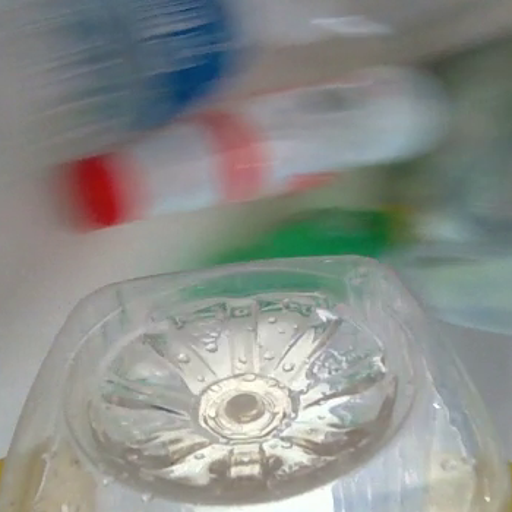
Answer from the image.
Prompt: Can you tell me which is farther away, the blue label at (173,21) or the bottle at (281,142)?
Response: the bottle

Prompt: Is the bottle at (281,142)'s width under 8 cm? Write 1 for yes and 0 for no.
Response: 1

